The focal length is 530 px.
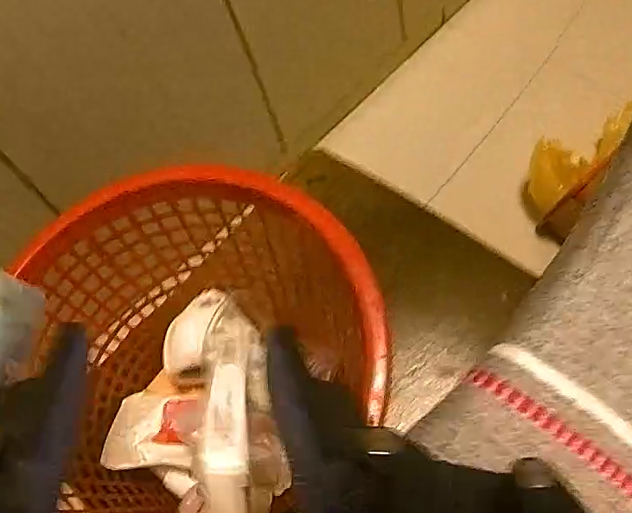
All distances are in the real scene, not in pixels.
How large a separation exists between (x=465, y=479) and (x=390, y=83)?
3.823 feet

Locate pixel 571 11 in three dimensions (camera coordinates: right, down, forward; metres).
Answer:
(0.714, -0.593, 1.169)

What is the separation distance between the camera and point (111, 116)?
2.217 feet

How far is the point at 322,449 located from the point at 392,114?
3.604 ft

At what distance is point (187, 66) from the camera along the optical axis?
723 mm

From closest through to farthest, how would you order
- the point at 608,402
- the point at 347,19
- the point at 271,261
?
the point at 608,402, the point at 271,261, the point at 347,19

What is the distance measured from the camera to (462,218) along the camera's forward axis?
3.204ft

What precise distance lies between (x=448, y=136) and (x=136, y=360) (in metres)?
0.888

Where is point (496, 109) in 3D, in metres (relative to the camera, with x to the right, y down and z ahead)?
(0.407, -0.301, 1.078)

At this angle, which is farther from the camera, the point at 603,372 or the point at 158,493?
the point at 158,493

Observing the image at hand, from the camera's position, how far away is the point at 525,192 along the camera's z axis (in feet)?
3.213

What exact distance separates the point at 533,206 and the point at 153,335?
83.0 centimetres

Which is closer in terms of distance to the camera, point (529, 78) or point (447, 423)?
point (447, 423)

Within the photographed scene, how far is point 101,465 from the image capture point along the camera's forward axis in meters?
0.291

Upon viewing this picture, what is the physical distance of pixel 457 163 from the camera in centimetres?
103.6

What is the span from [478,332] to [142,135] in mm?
573

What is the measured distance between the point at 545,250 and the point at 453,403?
2.894 feet

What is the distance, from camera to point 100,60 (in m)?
0.610

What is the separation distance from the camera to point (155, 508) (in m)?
0.297

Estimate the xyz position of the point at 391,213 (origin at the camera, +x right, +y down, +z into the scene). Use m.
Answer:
(0.063, -0.034, 0.434)

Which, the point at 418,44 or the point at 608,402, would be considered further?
the point at 418,44

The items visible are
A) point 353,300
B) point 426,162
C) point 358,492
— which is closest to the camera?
point 358,492

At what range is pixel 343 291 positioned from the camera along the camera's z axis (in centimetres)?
23.4
